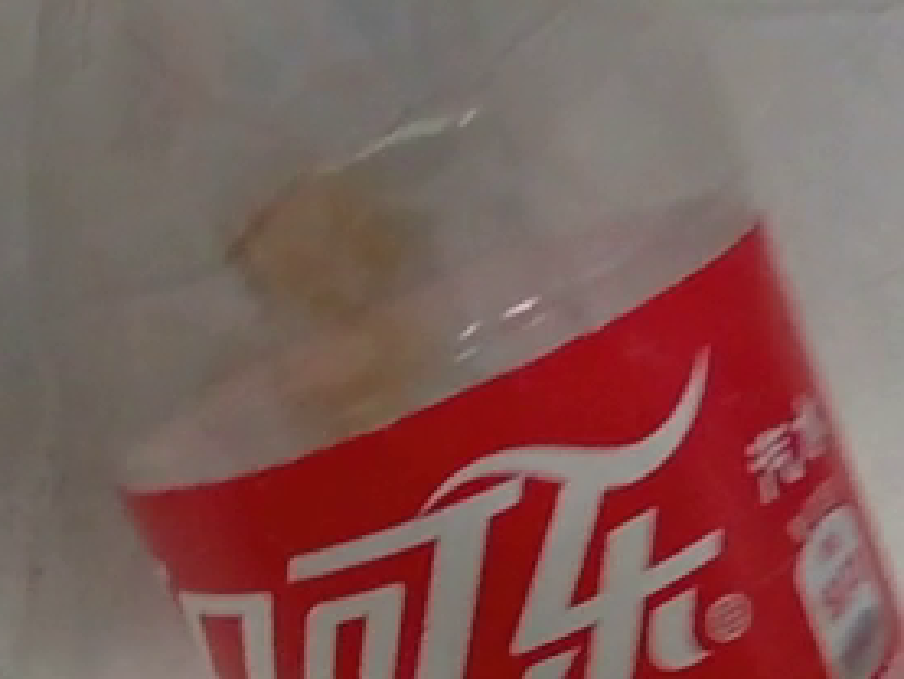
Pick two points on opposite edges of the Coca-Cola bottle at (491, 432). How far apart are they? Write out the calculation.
Actual size ≈ 5.3 cm
Edge pixels: (155, 552), (795, 325)
Size in pixels = √((795 - 155)² + (552 - 325)²) = 679 px
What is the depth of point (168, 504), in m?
0.099
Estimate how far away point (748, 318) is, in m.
0.093
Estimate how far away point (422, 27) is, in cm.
14.6
